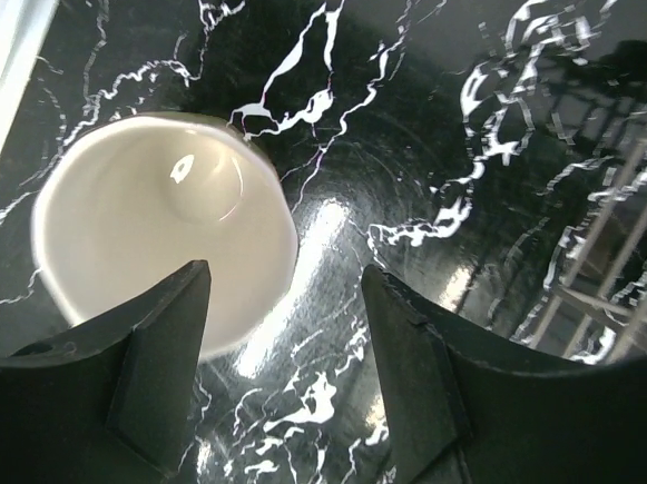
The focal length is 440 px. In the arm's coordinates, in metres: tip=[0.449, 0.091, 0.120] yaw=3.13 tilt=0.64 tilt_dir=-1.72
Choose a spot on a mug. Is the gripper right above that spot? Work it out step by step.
Mug: pixel (155, 191)
Where the gripper would land: (270, 210)
Error right in the picture ≈ -0.056 m
Error up in the picture ≈ 0.018 m
Picture right, in the arm's axes = (cos(yaw), sin(yaw)) = (cos(3.13), sin(3.13)) = (-1.000, 0.012)
Picture up, in the arm's axes = (-sin(yaw), cos(yaw)) = (-0.012, -1.000)
Move = error right × picture right + error up × picture up = -0.056 × (-1.000, 0.012) + 0.018 × (-0.012, -1.000) = (0.056, -0.019) m
Goal = tip + move = (0.449, 0.091) + (0.056, -0.019) = (0.505, 0.072) m
Length of the move = √(0.056² + (-0.019)²) = 0.059 m
Lined up (within 0.02 m)? 0.059 ≥ 0.02, so no
